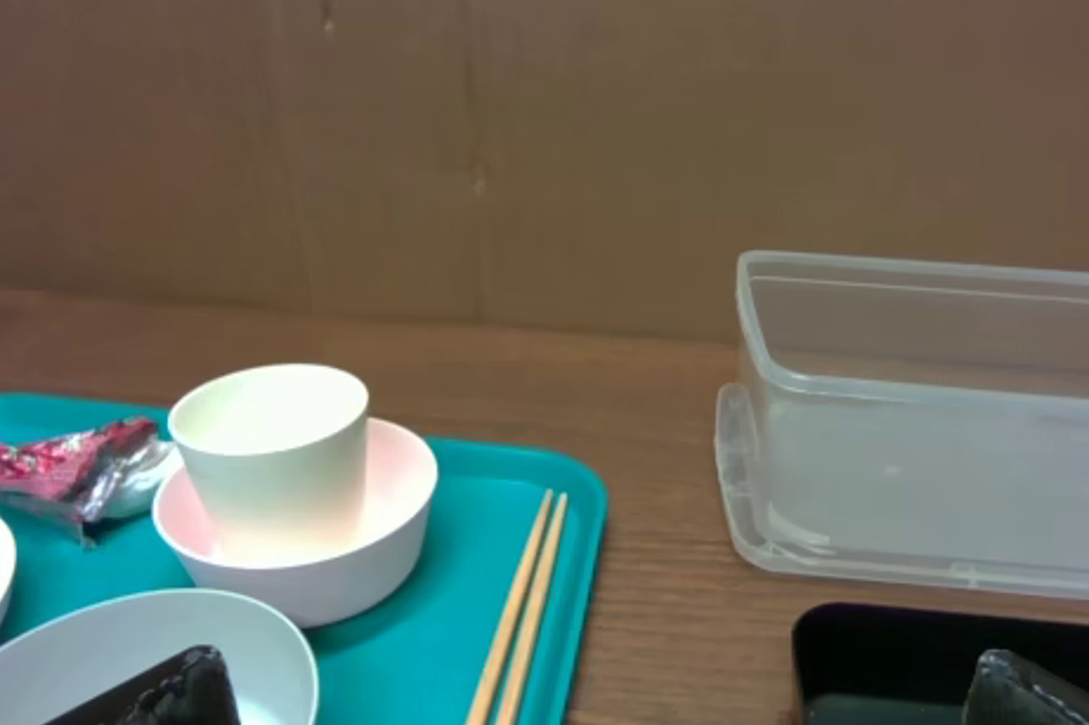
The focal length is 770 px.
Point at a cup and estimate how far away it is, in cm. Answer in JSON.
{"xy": [268, 426], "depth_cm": 32.9}
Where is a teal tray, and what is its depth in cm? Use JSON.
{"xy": [405, 652], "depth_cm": 32.1}
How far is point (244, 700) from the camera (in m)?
0.286
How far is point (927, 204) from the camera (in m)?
0.561
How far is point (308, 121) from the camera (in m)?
0.581
